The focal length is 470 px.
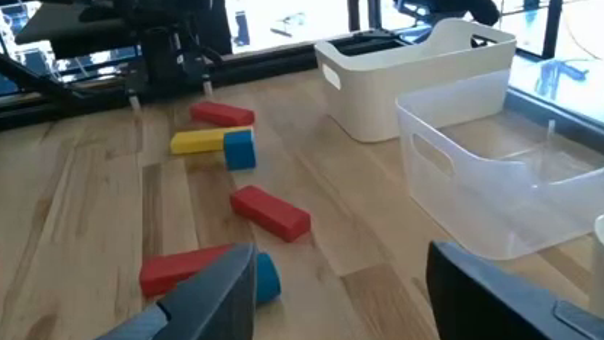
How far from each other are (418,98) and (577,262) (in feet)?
0.749

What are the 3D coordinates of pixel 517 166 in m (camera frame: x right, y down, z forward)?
(0.128, -0.002, 0.278)

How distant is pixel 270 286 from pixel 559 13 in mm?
3473

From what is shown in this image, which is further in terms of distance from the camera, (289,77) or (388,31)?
(388,31)

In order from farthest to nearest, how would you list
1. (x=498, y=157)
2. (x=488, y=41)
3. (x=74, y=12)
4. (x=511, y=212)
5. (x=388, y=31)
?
(x=74, y=12)
(x=388, y=31)
(x=488, y=41)
(x=498, y=157)
(x=511, y=212)

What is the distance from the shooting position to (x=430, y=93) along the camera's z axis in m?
0.485

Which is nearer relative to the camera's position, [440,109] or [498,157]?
[498,157]

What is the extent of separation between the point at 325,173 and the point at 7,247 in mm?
290

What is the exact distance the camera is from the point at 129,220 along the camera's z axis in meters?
0.419

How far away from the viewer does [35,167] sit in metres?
0.539

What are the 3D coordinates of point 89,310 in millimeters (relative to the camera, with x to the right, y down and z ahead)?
(-147, 97, 321)

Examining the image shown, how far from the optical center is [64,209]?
44.7cm

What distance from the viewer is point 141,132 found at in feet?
1.962

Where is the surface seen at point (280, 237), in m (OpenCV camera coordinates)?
(-0.017, 0.053, 0.370)

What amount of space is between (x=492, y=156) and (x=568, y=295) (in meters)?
0.186

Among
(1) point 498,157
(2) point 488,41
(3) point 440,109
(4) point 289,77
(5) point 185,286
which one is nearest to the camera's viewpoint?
(5) point 185,286

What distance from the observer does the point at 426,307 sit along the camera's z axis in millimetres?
292

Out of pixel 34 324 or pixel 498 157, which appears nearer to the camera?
pixel 34 324

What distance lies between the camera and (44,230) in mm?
419

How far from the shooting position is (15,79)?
64.2 centimetres

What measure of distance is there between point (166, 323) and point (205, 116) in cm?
54.7

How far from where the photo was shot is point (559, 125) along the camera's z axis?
1.532ft

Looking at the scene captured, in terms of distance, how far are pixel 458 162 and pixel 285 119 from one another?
31.1cm
